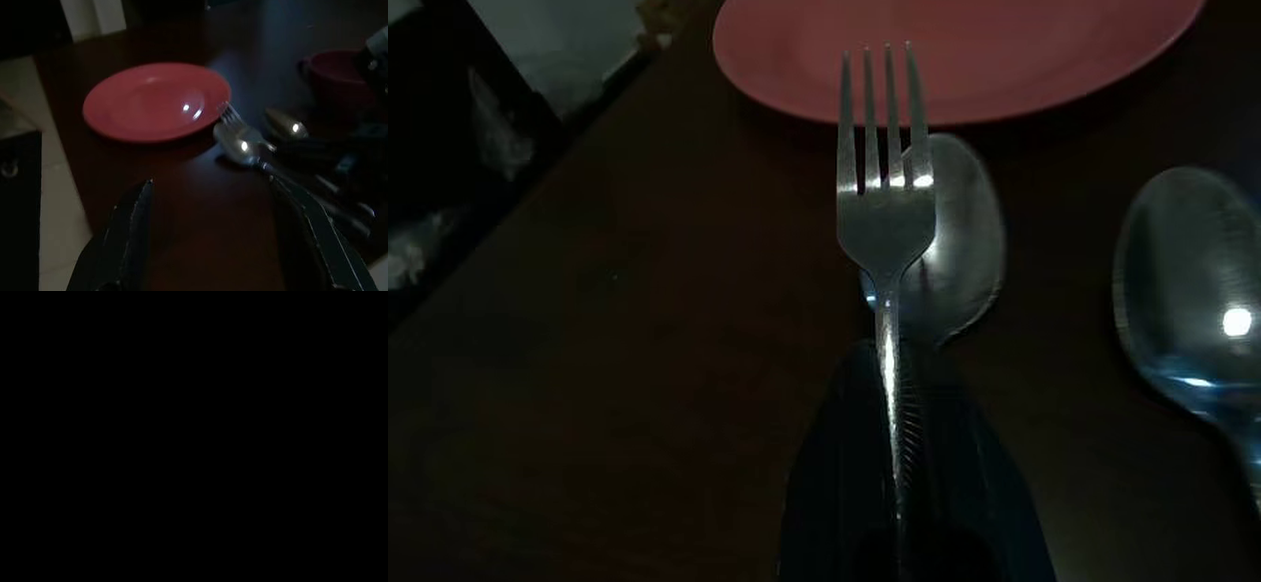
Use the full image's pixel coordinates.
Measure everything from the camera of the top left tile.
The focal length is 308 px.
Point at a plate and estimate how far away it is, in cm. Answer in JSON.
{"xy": [156, 102], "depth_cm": 45.9}
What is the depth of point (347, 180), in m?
0.262
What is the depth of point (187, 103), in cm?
45.0
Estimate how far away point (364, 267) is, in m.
0.068
